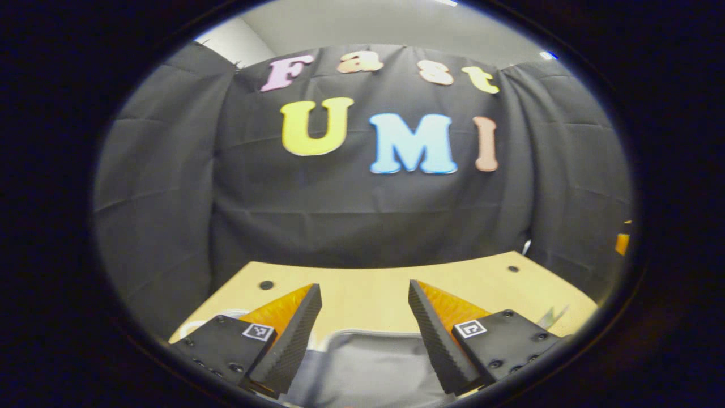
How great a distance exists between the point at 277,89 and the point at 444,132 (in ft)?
3.192

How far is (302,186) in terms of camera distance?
0.843 metres

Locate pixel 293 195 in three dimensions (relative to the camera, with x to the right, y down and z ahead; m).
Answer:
(-0.346, -0.068, 0.853)

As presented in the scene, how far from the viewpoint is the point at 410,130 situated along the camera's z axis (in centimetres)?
77.4

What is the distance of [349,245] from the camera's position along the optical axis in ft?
2.844

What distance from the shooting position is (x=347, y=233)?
2.827 ft

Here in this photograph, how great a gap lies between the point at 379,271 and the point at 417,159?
585 millimetres

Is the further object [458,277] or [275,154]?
[275,154]

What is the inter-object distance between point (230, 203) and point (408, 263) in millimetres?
1070

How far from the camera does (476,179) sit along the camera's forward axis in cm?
80.4

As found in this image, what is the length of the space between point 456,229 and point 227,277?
151.1 centimetres

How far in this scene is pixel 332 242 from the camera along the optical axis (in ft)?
2.853

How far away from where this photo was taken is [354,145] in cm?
79.4

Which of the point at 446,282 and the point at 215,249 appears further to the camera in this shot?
the point at 215,249

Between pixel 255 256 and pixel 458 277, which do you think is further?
pixel 255 256

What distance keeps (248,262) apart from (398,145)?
112.7 centimetres

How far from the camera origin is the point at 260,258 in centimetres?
90.1

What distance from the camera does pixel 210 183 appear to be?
82.5 cm

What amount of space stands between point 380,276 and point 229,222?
0.929 metres

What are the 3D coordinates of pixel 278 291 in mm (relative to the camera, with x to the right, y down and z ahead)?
(-278, 318, 497)

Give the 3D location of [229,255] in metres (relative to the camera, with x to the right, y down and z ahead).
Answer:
(-0.870, 0.355, 0.908)
